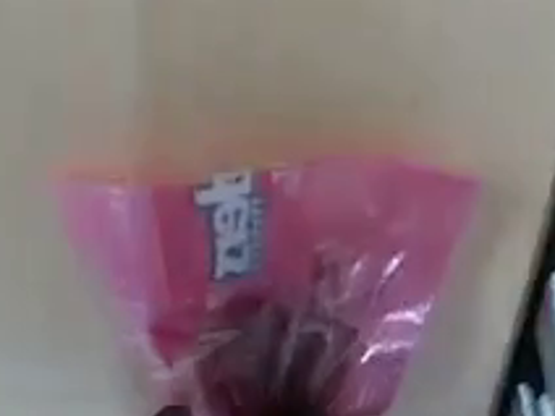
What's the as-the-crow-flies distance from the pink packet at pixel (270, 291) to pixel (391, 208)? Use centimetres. 1.5 centimetres.
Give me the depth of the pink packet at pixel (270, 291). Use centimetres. 9.1 centimetres.
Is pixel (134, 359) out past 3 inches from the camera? Yep.
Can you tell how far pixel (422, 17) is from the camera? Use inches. 3.3 inches.
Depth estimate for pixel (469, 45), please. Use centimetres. 8.6 centimetres.
